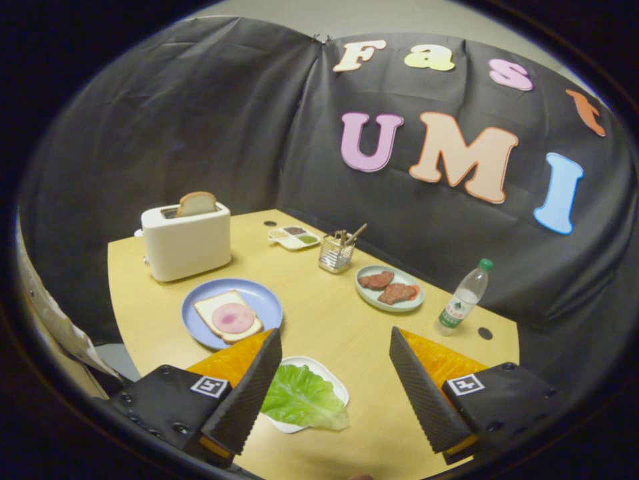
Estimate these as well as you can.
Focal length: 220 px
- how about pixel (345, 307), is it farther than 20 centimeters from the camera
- Yes
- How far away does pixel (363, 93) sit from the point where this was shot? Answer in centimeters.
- 69.8 centimeters
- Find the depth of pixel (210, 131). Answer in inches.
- 28.5 inches
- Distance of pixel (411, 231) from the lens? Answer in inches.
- 29.7 inches
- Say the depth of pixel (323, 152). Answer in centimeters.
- 93.8 centimeters
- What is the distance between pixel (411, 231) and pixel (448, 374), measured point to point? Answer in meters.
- 0.749 meters
